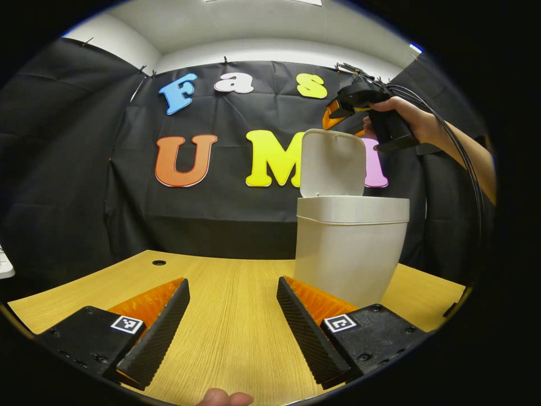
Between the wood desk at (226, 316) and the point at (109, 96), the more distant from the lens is the point at (109, 96).
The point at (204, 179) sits 0.707m from the camera.
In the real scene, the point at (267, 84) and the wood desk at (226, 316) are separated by 1.132m, point to point.
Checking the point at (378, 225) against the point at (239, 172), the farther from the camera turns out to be the point at (239, 172).
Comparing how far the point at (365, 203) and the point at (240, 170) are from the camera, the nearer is the point at (365, 203).
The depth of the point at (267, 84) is 0.801m.
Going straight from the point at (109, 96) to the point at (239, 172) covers 0.853m.
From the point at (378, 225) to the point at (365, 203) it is 0.045m.
